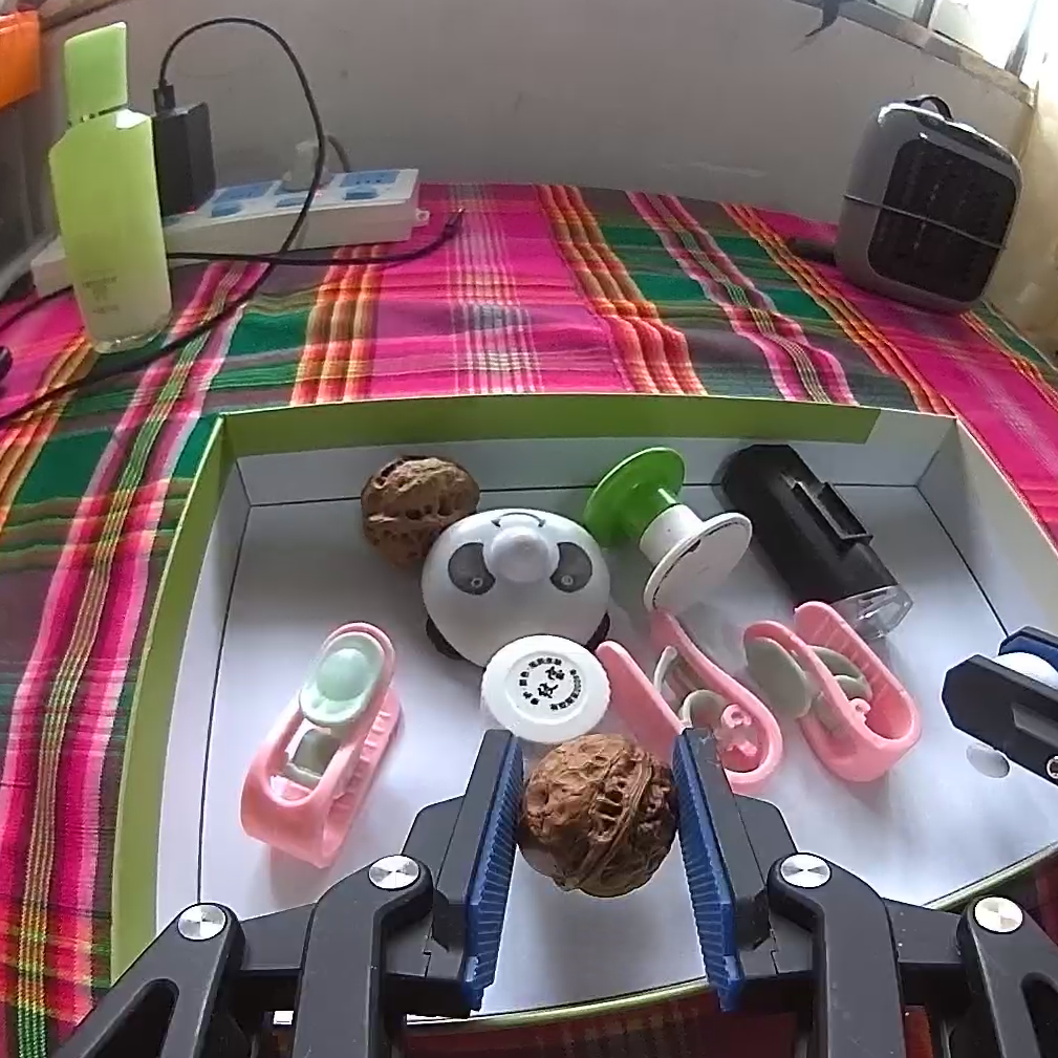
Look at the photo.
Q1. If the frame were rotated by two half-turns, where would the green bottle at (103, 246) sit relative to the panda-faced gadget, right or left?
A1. left

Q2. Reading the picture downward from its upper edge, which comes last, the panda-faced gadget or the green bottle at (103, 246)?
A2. the panda-faced gadget

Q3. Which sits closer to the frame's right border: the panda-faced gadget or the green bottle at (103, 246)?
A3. the panda-faced gadget

